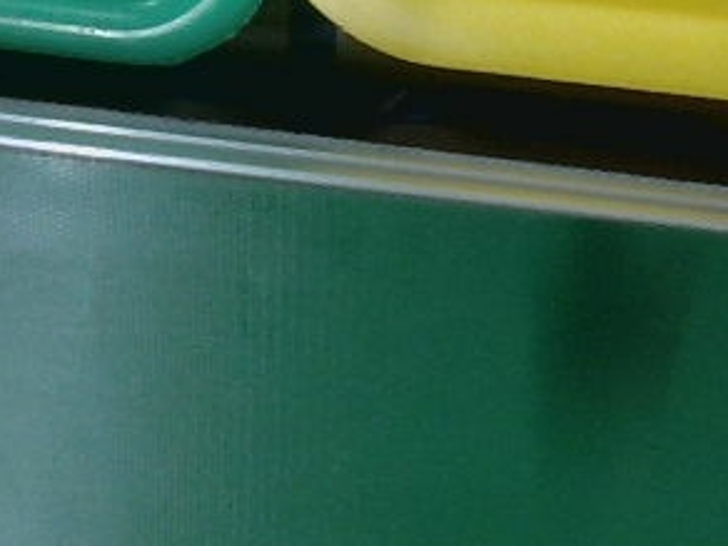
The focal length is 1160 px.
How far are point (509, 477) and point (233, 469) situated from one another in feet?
0.152

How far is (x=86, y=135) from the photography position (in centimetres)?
19.2

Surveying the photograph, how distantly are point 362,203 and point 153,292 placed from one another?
0.038m

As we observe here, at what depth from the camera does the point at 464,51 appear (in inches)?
8.11

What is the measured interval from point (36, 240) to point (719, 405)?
11.1 cm

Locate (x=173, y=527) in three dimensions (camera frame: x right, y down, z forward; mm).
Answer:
(-32, 43, 207)

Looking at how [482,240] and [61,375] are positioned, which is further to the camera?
[61,375]

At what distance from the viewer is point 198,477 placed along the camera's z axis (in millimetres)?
203

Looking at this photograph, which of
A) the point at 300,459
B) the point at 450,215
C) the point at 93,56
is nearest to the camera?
the point at 450,215

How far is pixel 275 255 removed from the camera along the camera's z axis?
18.6cm

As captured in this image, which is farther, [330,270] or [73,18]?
[73,18]

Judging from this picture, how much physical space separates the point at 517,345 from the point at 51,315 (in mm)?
76

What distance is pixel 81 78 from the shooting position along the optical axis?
0.751 ft

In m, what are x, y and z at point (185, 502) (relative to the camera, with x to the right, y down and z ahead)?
(-0.030, 0.039, 0.205)

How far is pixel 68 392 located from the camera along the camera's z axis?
0.663ft

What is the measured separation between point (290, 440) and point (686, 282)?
70 mm

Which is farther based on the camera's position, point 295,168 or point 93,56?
point 93,56

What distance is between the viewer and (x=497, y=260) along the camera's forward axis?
0.586 feet

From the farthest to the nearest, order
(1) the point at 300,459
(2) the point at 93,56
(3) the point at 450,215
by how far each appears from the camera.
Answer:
(2) the point at 93,56 > (1) the point at 300,459 > (3) the point at 450,215

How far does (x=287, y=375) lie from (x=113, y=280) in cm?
3.1

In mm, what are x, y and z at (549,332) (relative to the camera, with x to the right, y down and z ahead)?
(29, 10, 181)

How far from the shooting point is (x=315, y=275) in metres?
0.186

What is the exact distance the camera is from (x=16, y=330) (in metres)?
0.200
